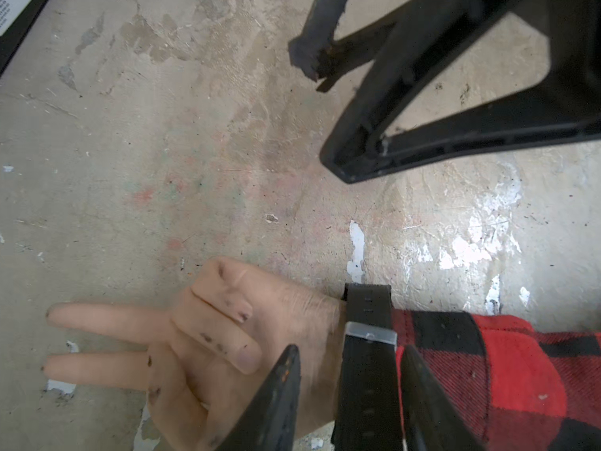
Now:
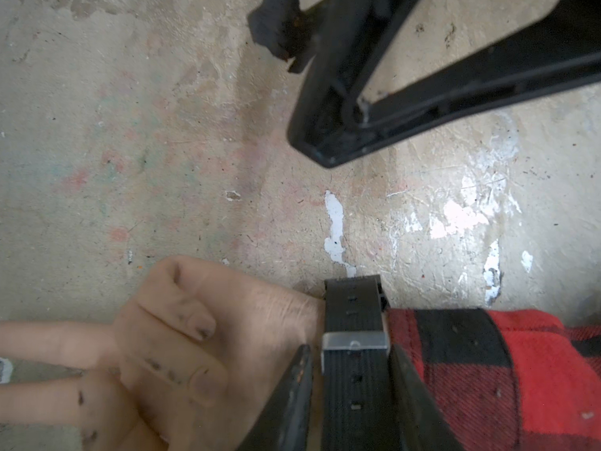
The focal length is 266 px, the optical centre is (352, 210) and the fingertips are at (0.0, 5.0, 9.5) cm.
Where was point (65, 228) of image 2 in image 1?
[131, 235]
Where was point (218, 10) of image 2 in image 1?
[270, 61]
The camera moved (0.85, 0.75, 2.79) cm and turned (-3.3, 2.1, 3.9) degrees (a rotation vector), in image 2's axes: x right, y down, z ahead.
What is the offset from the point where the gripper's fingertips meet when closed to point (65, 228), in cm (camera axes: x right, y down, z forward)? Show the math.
Same point in image 1: (131, 235)
Lens distortion: small
Corrected for the turn = (131, 235) rotated by (3.3, -2.1, -3.9) degrees = (117, 236)
Disparity in x = 117 - 65 = 52 px
Pixels from centre = 117 - 352 = -235 px
Depth = (focal length × move right - pixels from centre × move ahead) / disparity = (266 × 0.85 - (-235) × 2.79) / 52 = (226.1 - (-655.65)) / 52 = 881.75 / 52 = 17.0 cm
Right of the camera = (x - centre x) × depth / focal length = (65 - 352) × 17.0 / 266 = -18.3 cm
Down from the camera = (y - centre y) × depth / focal length = (228 - 210) × 17.0 / 266 = 1.2 cm
Offset = (right, down, depth) - fingertips = (-18.3, 1.2, 17.0) - (0.0, 5.0, 9.5) = (-18.3, -3.8, 7.5) cm
Is that point where the fingertips would close? no
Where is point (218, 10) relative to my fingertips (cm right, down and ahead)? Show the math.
Same point in image 1: (270, 61)
Lens distortion: small
Corrected for the turn = (270, 61) rotated by (3.3, -2.1, -3.9) degrees = (245, 45)
Disparity in y = 45 - 10 = 35 px
Pixels from centre = 45 - 210 = -165 px
Depth = (focal length × move down - pixels from centre × move ahead) / disparity = (266 × 0.75 - (-165) × 2.79) / 35 = (199.5 - (-460.35)) / 35 = 659.85 / 35 = 18.9 cm
Right of the camera ≈ -9.5 cm
Down from the camera ≈ -13.3 cm
Offset = (right, down, depth) - fingertips = (-9.5, -13.3, 18.9) - (0.0, 5.0, 9.5) = (-9.5, -18.3, 9.4) cm
Is that point where the fingertips would close? no
